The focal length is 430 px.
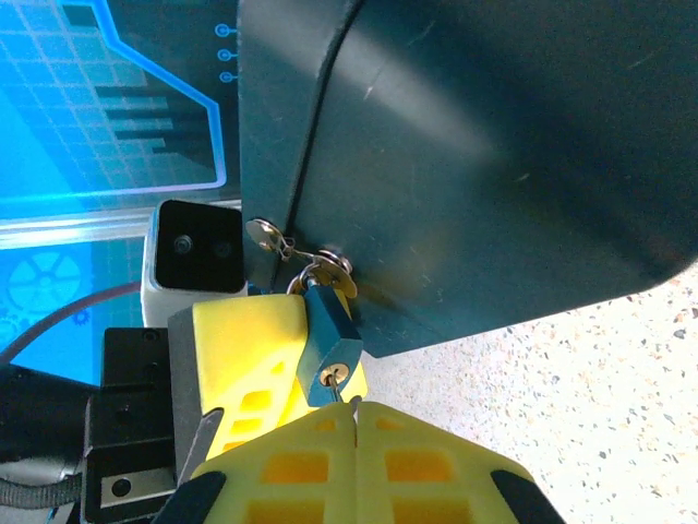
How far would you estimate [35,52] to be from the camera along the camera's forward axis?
1.654ft

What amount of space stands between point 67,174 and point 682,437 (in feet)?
2.74

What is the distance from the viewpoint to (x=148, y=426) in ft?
0.51

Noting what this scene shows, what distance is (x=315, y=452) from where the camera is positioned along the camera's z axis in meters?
0.07

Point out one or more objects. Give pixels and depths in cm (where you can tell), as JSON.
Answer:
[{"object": "padlock", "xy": [325, 342], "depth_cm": 10.8}, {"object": "key", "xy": [336, 390], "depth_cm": 11.4}, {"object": "dark box", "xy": [491, 164]}, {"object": "small silvery tag", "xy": [263, 231], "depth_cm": 12.6}]

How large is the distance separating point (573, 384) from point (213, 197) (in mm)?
784

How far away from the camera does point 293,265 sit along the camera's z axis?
0.14 meters

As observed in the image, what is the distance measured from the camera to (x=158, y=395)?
161 millimetres

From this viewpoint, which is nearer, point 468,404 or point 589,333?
point 589,333

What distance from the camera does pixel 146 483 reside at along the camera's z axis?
0.15 metres

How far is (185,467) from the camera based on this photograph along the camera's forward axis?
0.13 metres

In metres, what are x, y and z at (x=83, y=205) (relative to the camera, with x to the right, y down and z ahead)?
(-0.497, -0.113, 0.787)

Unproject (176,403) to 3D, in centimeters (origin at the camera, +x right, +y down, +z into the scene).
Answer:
(-5.7, 4.5, 13.9)

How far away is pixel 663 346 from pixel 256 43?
0.17 meters

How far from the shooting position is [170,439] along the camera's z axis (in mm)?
156

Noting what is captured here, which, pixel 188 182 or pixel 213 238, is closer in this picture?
pixel 213 238

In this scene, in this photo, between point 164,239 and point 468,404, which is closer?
point 164,239

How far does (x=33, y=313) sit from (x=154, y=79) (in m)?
0.49
